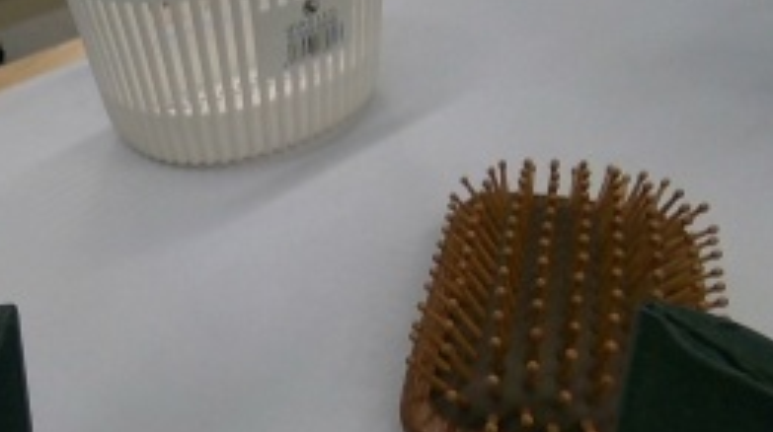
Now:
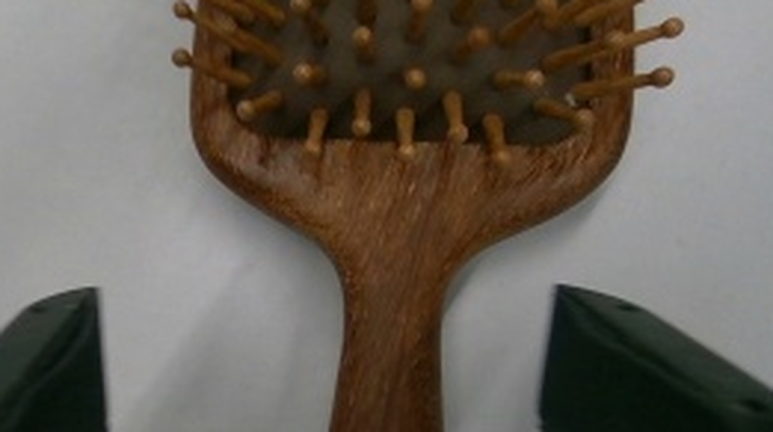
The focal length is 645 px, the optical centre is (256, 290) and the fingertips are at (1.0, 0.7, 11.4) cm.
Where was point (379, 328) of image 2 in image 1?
out of view
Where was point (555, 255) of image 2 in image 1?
out of view
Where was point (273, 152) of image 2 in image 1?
out of view
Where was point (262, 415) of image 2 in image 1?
out of view
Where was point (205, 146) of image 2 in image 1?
[409, 421]
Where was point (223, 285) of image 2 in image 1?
out of view
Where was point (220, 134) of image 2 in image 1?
[422, 415]
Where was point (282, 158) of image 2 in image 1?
out of view
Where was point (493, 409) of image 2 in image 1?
out of view
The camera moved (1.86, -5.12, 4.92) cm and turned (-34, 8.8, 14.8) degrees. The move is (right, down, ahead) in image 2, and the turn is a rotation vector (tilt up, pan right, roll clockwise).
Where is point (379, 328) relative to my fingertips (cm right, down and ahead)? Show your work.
In image 1: out of view, so can't triangulate
Depth ≈ 11.1 cm
Right of the camera = (x − centre x) × depth / focal length = (379 − 256) × 11.1 / 645 = 2.1 cm
Down from the camera = (y − centre y) × depth / focal length = (328 − 290) × 11.1 / 645 = 0.7 cm
From the fingertips = (right, down, depth) − fingertips = (2.1, 0.7, 11.1) − (1.0, 0.7, 11.4) = (1.1, 0.0, -0.3) cm
Between the fingers? yes
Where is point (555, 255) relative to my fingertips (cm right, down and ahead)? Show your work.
In image 1: out of view, so can't triangulate
Depth ≈ 12.5 cm
Right of the camera = (x − centre x) × depth / focal length = (555 − 256) × 12.5 / 645 = 5.8 cm
Down from the camera = (y − centre y) × depth / focal length = (255 − 290) × 12.5 / 645 = -0.7 cm
From the fingertips = (right, down, depth) − fingertips = (5.8, -0.7, 12.5) − (1.0, 0.7, 11.4) = (4.8, -1.4, 1.1) cm
Between the fingers? no
